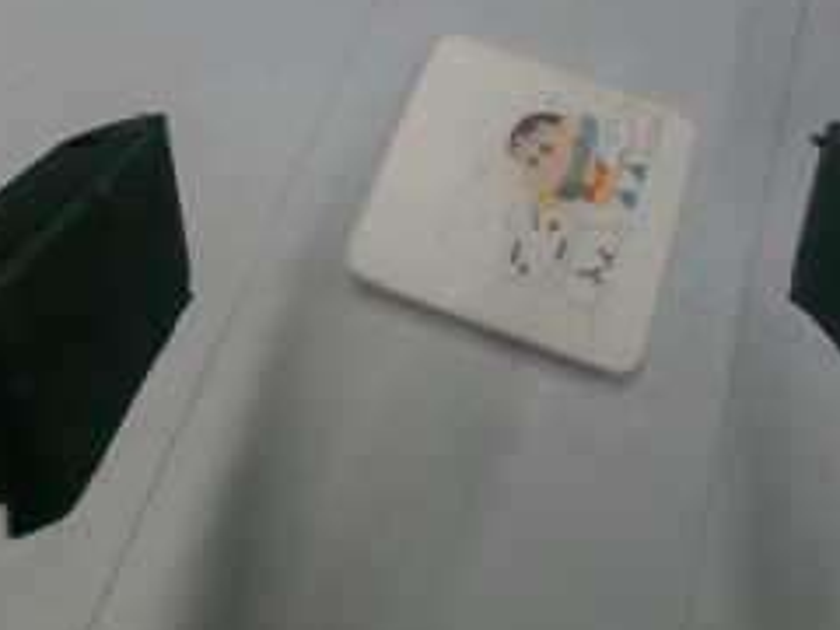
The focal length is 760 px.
The image puts the tile @ <428, 491> at a depth of 13.2 cm.
Side to side, the width of the coaster is about 5.9 cm.
